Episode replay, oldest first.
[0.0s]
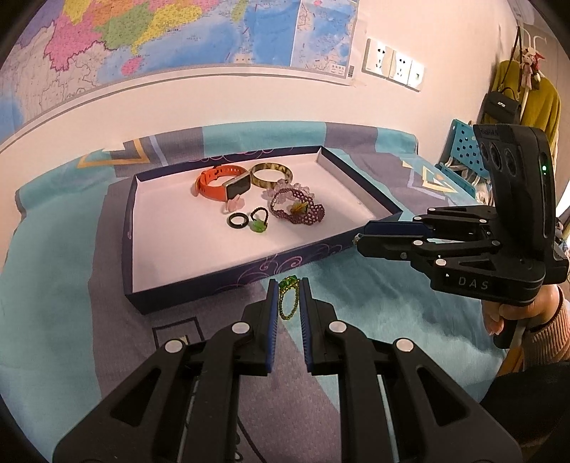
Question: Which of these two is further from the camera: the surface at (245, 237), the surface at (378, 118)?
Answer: Seen from the camera, of the surface at (245, 237) and the surface at (378, 118) the further one is the surface at (378, 118).

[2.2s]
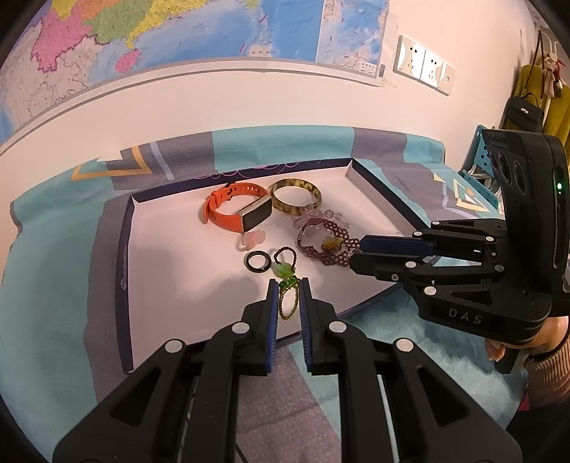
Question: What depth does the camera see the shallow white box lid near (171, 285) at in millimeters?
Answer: The shallow white box lid near (171, 285) is at a depth of 162 mm.

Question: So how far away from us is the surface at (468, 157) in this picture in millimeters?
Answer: The distance between the lens and the surface at (468, 157) is 637 mm.

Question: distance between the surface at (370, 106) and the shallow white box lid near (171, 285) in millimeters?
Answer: The surface at (370, 106) and the shallow white box lid near (171, 285) are 436 mm apart.

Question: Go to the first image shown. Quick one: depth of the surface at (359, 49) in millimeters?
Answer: The depth at the surface at (359, 49) is 334 mm.

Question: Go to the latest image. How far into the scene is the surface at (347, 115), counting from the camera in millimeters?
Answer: Looking through the camera, the surface at (347, 115) is about 359 mm away.

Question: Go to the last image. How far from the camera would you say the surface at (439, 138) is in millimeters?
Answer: The distance between the camera and the surface at (439, 138) comes out to 498 mm.

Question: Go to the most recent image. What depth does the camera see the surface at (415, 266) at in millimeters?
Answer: The surface at (415, 266) appears at a camera distance of 118 mm.

